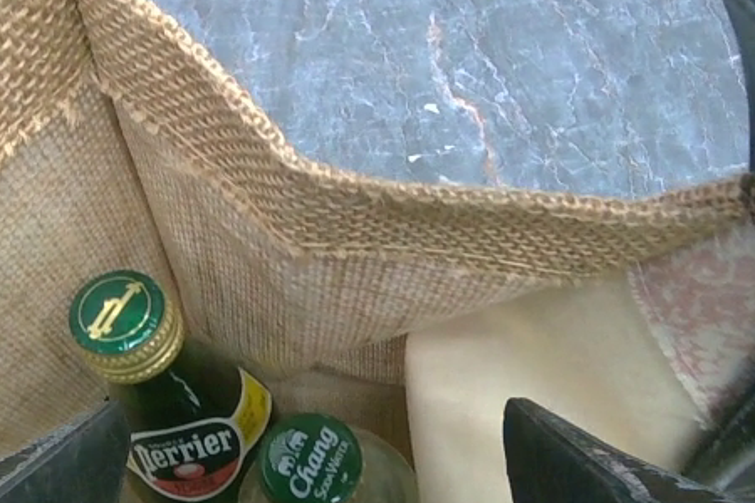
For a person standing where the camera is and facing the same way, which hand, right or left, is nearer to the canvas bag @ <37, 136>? left
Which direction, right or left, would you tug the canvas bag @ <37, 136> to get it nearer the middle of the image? right
